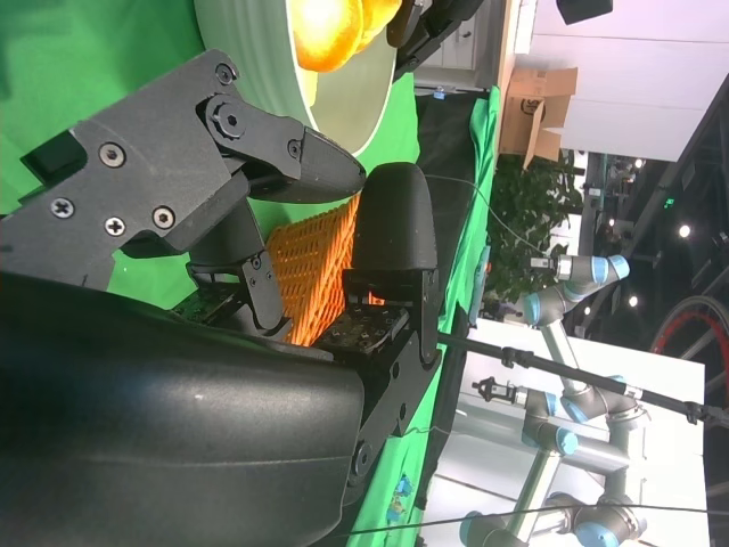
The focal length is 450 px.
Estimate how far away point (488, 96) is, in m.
1.263
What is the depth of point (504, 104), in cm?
211.6
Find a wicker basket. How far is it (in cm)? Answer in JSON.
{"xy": [310, 251], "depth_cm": 36.2}
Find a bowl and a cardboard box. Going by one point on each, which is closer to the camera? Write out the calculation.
Bowl: at (248, 29), depth ≈ 24.2 cm
Cardboard box: at (538, 96), depth ≈ 208.1 cm
Depths: 24.2 < 208.1
Closer to the camera: bowl
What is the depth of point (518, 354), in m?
0.890
